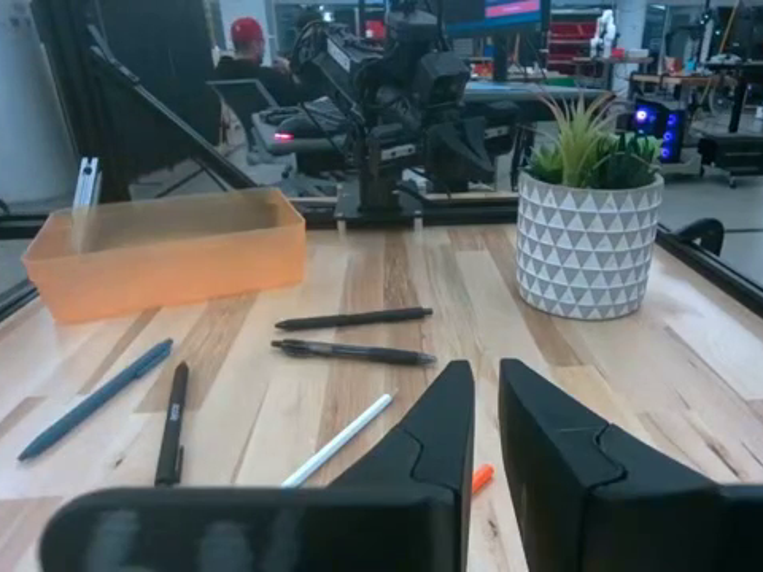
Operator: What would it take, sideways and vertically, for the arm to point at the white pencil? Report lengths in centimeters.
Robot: 6.9 centimeters to the left / 15.4 centimeters down
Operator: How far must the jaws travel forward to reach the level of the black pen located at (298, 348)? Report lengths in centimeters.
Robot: 29.5 centimeters
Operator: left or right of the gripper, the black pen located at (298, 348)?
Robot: left
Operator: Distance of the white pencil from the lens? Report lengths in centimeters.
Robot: 34.0 centimeters
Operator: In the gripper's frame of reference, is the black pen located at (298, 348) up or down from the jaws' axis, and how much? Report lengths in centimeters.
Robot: 14.6 centimeters down
